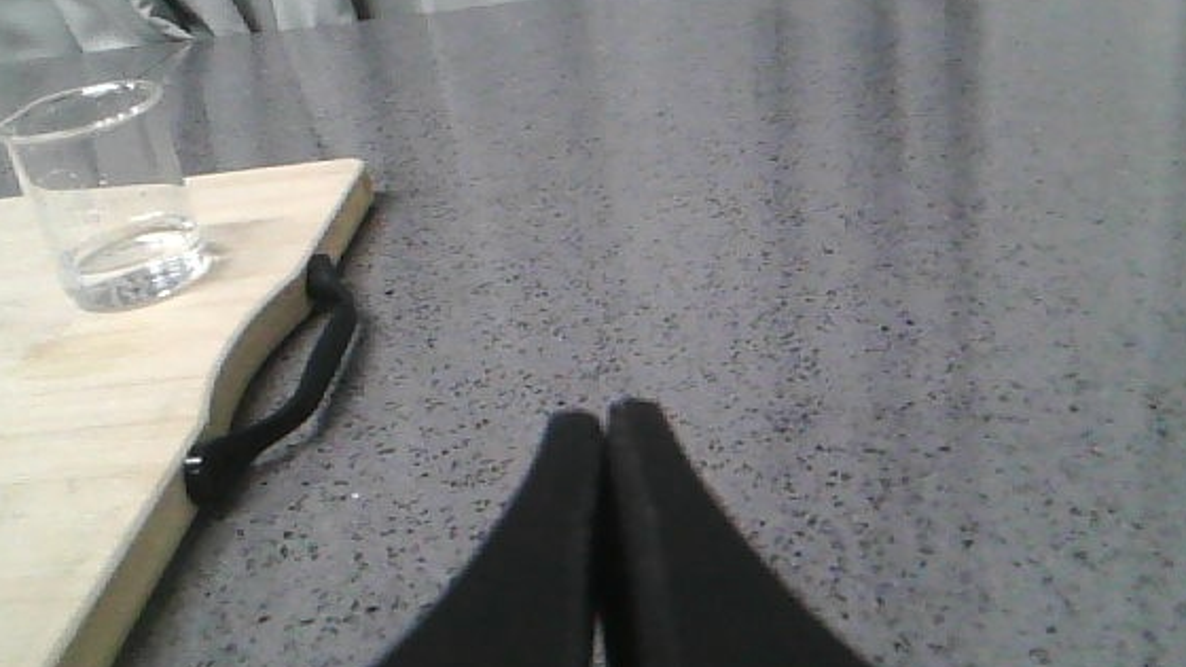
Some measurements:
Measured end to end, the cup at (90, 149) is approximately 0.077 m.
